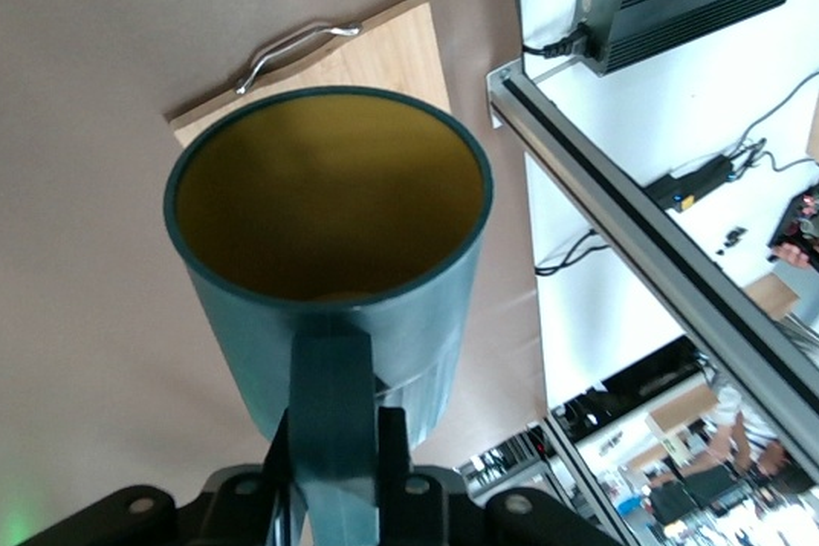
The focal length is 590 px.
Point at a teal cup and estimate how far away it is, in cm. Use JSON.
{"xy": [326, 210], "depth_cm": 20.7}
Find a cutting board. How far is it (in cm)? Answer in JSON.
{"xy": [394, 55], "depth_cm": 52.1}
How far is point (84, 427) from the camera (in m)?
0.751
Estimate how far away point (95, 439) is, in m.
0.781
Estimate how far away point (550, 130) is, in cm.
56.6
